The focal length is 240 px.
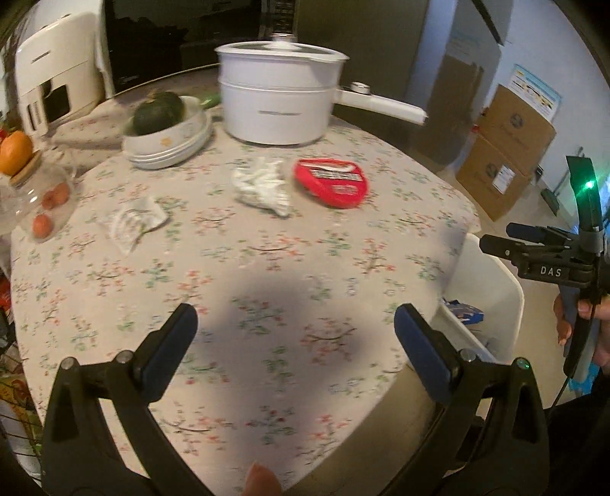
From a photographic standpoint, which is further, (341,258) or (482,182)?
(482,182)

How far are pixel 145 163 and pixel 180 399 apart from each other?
340 millimetres

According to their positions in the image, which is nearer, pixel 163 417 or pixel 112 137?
pixel 163 417

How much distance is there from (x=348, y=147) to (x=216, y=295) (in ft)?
1.20

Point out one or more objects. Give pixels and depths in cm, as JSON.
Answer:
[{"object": "red lid", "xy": [332, 183], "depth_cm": 30.4}, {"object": "white pot", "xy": [278, 103], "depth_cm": 31.8}]

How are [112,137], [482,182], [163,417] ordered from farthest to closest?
[482,182] → [112,137] → [163,417]

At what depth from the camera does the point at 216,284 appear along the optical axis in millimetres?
235

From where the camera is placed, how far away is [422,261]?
0.28 meters

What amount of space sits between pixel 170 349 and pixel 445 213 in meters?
0.42

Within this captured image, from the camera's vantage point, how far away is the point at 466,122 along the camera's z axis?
0.75 meters

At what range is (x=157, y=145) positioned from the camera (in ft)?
0.96

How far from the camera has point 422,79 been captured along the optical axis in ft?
1.31

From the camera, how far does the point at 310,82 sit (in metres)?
0.30

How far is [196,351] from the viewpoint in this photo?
0.19 metres

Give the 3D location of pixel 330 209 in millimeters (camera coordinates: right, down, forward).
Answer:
(48, -43, 315)

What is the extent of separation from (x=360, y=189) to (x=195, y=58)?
1.425ft

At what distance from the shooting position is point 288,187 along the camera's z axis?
33.5 cm

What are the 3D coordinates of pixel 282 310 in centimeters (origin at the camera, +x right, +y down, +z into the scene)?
(-1.2, 6.9, 22.6)
